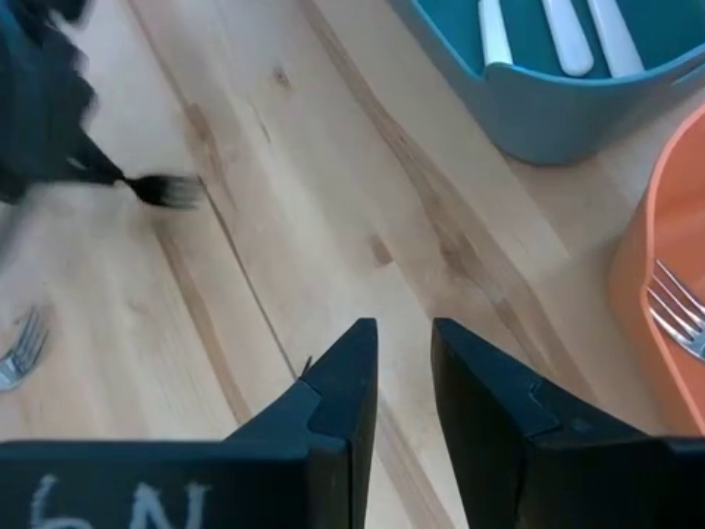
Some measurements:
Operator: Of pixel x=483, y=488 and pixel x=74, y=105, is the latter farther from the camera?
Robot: yes
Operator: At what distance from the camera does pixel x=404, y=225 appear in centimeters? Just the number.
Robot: 29.2
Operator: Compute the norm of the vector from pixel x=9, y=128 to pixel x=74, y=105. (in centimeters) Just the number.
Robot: 2.8
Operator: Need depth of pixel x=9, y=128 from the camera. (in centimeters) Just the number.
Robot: 20.0
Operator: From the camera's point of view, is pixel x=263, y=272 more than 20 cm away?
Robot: yes
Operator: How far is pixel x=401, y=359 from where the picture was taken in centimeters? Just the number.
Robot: 27.6
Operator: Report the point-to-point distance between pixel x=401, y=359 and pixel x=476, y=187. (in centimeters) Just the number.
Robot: 11.1
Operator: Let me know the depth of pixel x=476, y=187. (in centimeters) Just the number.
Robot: 28.6
